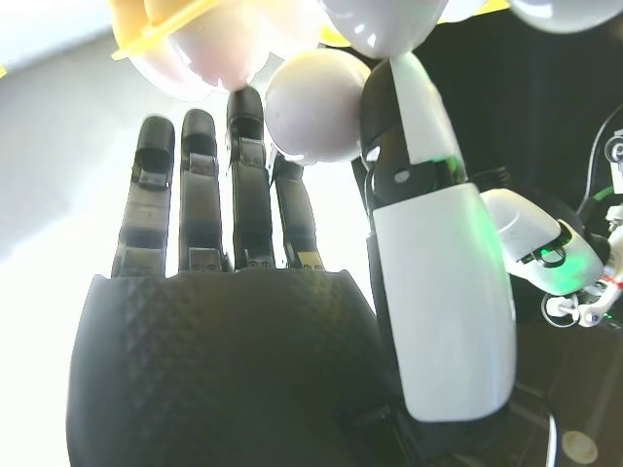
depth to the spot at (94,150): 29.2 cm
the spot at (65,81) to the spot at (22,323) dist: 23.6 cm
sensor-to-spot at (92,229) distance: 30.7 cm
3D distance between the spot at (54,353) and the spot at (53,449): 12.2 cm
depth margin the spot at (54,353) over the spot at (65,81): 4.5 cm
